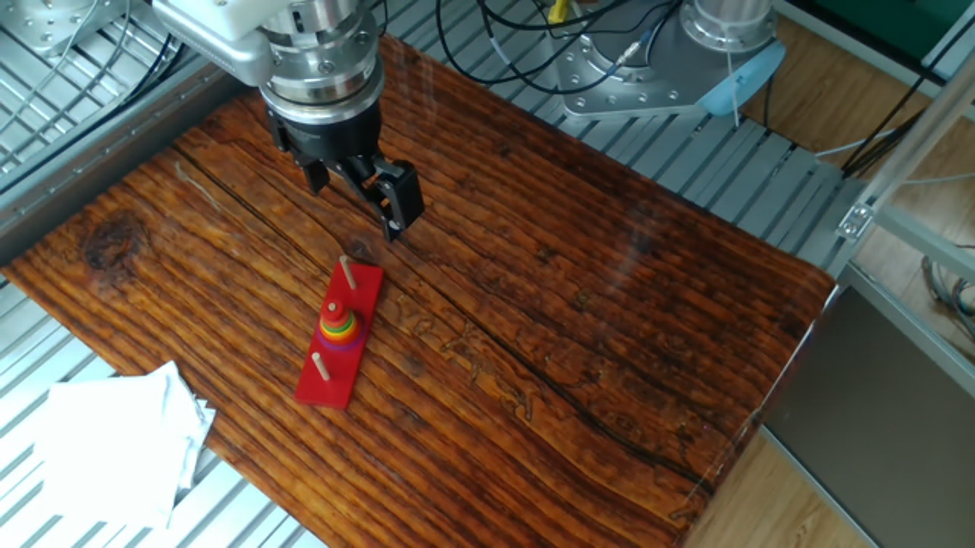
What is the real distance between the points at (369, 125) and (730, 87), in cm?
52.0
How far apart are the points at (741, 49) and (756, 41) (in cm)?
1.9
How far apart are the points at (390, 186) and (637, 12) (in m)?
0.53
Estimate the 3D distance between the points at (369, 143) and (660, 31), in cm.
52.1
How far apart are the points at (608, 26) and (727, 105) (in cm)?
20.0
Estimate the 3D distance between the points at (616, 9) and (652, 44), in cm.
7.0
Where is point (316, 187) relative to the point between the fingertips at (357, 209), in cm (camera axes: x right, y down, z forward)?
-3.9, -2.0, 0.5
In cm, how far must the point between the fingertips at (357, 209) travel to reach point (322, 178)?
4.5
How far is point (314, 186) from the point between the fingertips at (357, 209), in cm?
4.5
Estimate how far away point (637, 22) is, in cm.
91.6
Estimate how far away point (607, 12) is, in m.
0.95
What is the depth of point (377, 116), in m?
0.53
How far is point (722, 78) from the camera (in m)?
0.86
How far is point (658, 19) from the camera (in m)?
0.90
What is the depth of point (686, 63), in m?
0.88
